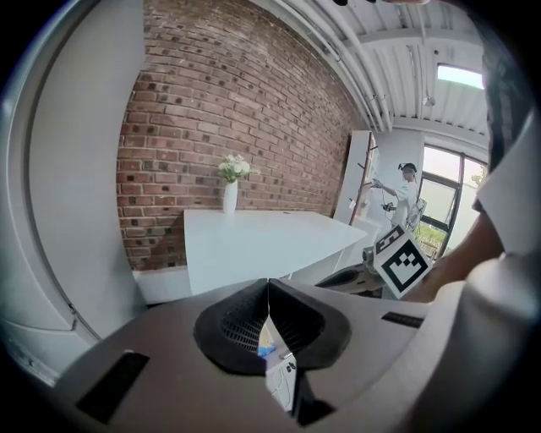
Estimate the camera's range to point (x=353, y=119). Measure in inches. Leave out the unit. 55.5
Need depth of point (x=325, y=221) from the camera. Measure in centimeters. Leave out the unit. 105.0
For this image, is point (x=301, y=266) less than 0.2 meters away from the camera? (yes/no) No.
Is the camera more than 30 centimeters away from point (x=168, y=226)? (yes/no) Yes.
